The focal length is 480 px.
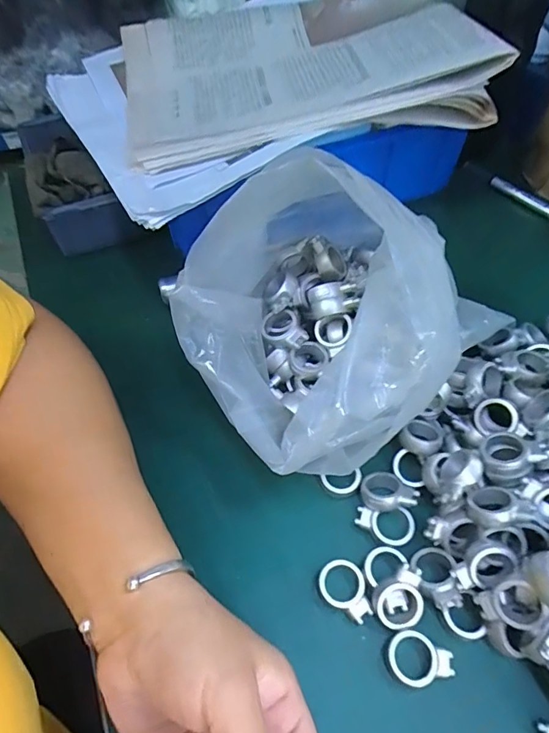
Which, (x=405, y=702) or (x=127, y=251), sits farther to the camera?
(x=127, y=251)

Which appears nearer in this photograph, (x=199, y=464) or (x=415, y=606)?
(x=415, y=606)

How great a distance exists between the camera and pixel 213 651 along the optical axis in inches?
7.98

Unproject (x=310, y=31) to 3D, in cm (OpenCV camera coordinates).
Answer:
(3.0, -28.0, 40.0)

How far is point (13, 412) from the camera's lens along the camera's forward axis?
0.261 m

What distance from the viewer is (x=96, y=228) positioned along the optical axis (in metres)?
0.429

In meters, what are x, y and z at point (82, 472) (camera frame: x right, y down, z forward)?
(-0.103, 0.057, 0.257)

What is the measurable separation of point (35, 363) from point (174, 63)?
28.8cm

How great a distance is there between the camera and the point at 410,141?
0.388m

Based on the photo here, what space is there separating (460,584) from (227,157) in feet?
1.040

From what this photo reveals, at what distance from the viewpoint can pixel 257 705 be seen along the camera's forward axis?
192 mm

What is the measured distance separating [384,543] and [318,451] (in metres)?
0.069

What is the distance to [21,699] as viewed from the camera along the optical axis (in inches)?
8.39

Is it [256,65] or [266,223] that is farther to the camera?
[256,65]

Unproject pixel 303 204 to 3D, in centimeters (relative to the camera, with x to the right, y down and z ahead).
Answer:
(1.8, -10.0, 29.5)

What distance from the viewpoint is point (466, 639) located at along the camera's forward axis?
0.845ft

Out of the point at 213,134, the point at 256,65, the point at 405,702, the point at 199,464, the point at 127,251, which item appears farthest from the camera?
the point at 127,251

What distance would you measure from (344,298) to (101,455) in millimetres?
176

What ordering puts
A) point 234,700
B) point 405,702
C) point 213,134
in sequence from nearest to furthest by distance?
point 234,700 → point 405,702 → point 213,134

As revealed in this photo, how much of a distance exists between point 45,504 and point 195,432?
0.108 metres

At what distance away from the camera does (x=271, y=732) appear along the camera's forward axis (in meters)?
0.209

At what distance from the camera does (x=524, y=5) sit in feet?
1.192

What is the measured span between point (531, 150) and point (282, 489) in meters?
0.390
